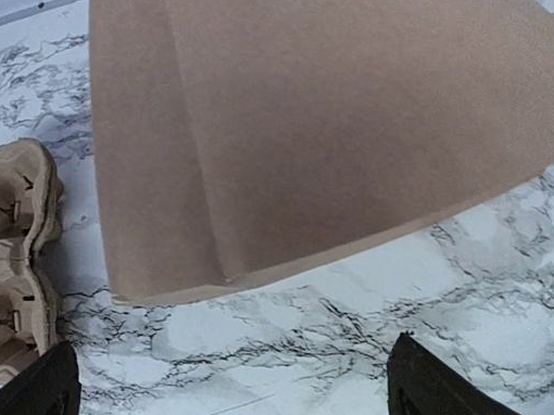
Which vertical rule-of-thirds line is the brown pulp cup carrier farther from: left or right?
Right.

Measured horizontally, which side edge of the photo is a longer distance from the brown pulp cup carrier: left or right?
Right.

